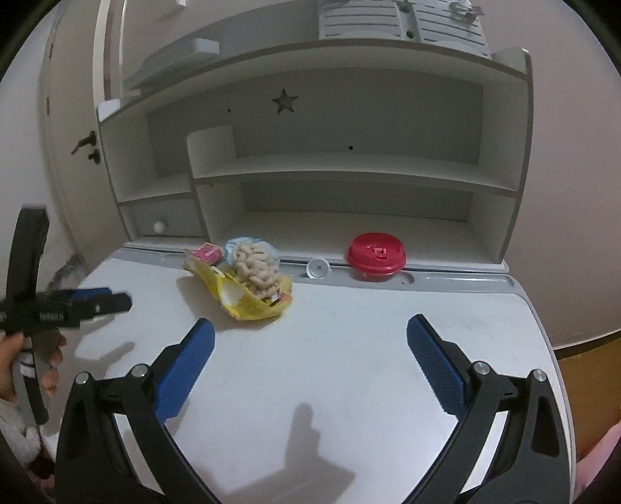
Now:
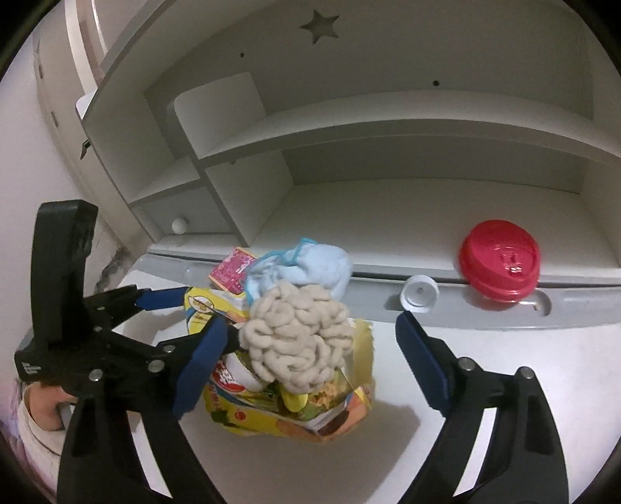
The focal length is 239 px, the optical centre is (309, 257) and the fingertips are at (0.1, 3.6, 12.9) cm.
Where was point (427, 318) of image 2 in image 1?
[320, 281]
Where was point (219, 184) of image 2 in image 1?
[202, 198]
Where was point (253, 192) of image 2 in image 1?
[220, 209]
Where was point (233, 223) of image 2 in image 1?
[205, 228]
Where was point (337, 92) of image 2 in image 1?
[285, 149]
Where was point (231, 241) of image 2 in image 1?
[199, 242]
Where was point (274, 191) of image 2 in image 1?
[232, 212]
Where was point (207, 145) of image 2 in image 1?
[200, 170]
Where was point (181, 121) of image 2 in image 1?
[189, 152]
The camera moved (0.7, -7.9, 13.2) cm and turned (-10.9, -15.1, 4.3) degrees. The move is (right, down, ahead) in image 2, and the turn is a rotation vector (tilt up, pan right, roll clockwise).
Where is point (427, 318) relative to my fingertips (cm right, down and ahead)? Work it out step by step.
Same point in image 1: (320, 281)
Lens distortion: too large to triangulate
Depth ≈ 16.7 cm
Right of the camera ≈ 9.3 cm
Down from the camera ≈ 4.8 cm
From the fingertips = (right, down, depth) − fingertips = (9.3, 4.8, 16.7) − (0.1, 3.6, 12.9) = (9.2, 1.2, 3.8) cm
If I closed now, would that point be between the fingertips? no
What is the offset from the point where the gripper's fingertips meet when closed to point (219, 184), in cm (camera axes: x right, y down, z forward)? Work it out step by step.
Same point in image 1: (202, 198)
Lens distortion: too large to triangulate
Depth ≈ 23.6 cm
Right of the camera ≈ -9.8 cm
Down from the camera ≈ -7.9 cm
From the fingertips = (right, down, depth) − fingertips = (-9.8, -7.9, 23.6) − (0.1, 3.6, 12.9) = (-9.9, -11.5, 10.7) cm
If I closed now, would that point be between the fingertips? no
